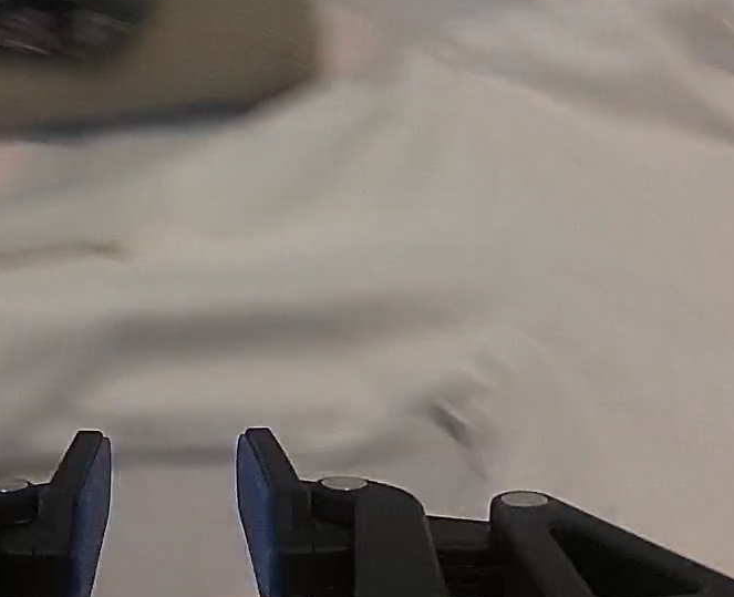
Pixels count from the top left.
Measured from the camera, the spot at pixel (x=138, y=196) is 336 mm away.
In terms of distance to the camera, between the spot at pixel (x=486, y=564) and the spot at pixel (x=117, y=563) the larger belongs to the spot at pixel (x=117, y=563).
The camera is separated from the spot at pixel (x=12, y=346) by 265 mm.
